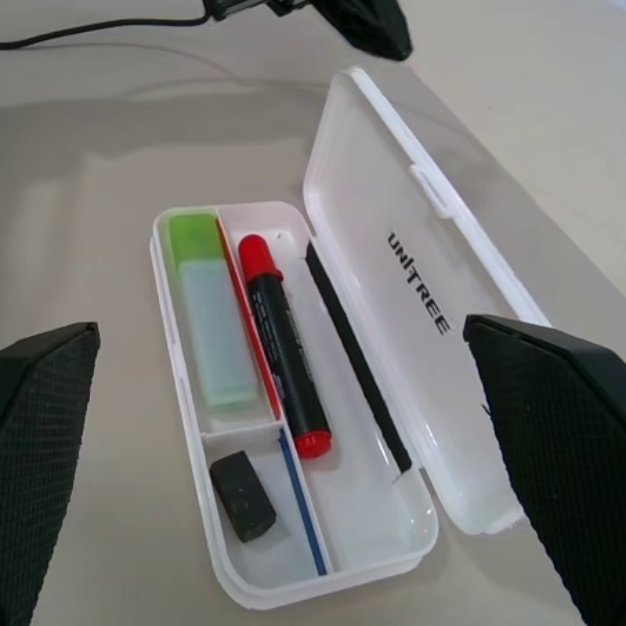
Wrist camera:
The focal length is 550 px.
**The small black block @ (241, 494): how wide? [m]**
0.017 m

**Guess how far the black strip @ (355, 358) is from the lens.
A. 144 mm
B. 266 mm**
B

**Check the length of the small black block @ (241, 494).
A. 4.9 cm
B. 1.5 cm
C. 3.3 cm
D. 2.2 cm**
C

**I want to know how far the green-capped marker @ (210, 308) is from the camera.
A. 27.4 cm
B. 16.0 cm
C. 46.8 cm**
A

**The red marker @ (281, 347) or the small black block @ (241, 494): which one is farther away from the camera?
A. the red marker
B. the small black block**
A

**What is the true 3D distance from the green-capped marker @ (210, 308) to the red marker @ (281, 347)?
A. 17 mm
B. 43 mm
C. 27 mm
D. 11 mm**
B

